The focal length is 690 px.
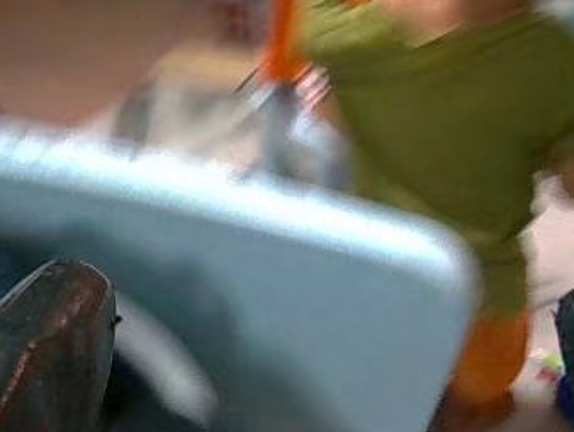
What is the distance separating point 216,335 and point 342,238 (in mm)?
94

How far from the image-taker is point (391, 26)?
68.9cm

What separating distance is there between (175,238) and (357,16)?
17.91 inches

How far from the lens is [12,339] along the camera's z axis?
68 millimetres

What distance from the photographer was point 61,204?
1.144ft

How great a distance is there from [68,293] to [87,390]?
0.01 metres

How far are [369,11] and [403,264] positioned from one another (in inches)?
18.48

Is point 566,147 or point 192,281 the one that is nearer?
point 192,281

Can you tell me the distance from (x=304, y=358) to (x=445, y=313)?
7.7cm

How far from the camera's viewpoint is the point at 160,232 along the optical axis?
33.3 centimetres

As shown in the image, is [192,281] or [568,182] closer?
[192,281]

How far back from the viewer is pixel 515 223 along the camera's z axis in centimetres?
81.5

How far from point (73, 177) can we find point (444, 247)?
0.18 meters

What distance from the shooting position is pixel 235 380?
0.36 metres

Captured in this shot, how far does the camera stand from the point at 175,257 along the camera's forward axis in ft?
1.11

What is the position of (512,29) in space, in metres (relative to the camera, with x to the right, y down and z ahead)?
(0.213, -0.175, 0.656)

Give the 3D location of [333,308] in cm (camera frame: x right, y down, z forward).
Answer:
(2.2, 4.4, 31.8)

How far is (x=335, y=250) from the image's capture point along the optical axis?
303mm

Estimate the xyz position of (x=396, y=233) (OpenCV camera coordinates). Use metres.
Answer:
(0.050, 0.009, 0.311)

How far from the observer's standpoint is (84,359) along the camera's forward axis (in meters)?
0.08
